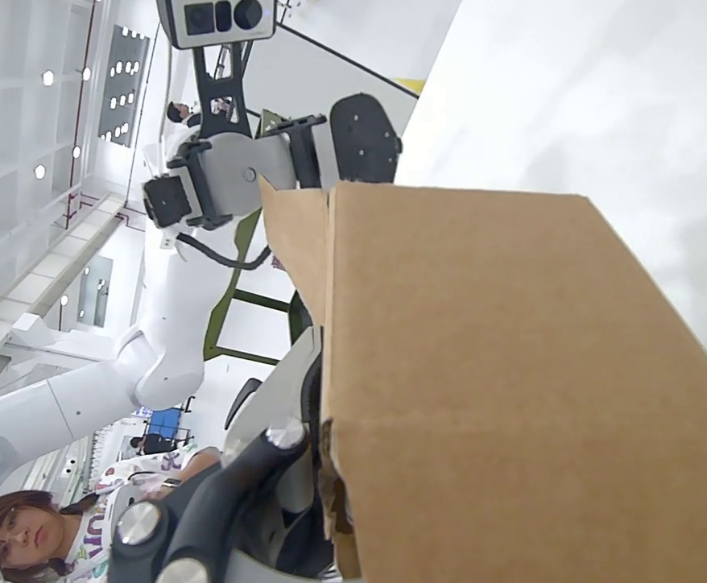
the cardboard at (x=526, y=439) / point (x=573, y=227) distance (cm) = 7.2
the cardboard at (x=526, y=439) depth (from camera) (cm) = 6.4
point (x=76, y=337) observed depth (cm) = 516.9
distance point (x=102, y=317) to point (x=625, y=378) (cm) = 679.0
